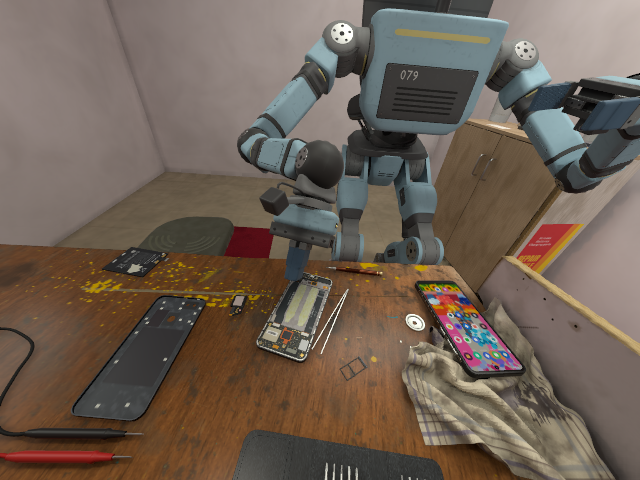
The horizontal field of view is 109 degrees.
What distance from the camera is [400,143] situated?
3.314ft

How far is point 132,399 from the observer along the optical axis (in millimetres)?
253

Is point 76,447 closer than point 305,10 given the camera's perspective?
Yes

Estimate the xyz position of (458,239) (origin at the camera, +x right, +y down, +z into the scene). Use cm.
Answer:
(94.6, -0.3, 155.5)

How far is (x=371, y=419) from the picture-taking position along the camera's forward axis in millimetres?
254

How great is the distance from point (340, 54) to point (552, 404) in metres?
0.879

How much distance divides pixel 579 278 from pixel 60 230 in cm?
321.6

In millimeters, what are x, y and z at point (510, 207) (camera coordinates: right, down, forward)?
(996, -170, 1191)

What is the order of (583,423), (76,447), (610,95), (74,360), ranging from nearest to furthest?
(76,447)
(583,423)
(74,360)
(610,95)

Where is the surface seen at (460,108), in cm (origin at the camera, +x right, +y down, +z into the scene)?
(46.6, -43.6, 75.6)

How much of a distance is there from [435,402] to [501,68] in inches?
38.69

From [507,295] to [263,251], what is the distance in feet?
4.760

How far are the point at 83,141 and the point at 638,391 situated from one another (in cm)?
266.2

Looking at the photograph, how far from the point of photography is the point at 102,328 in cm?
31.6

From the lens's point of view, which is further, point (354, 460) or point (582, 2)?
point (582, 2)

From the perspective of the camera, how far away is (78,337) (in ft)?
0.996

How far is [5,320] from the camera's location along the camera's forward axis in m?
0.315

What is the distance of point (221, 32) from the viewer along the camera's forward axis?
1.924 m

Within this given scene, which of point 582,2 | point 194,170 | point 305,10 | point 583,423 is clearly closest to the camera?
point 583,423

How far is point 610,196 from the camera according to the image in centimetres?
105.7

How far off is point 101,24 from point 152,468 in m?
2.900

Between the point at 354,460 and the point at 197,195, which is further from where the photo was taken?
the point at 197,195

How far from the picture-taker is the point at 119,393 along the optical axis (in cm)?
25.6
